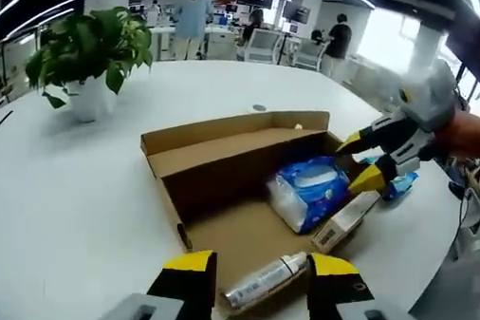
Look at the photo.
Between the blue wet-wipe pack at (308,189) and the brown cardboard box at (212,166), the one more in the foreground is the brown cardboard box.
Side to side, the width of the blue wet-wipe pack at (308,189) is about 0.096m.
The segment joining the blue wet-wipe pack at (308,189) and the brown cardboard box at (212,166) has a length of 0.135m.
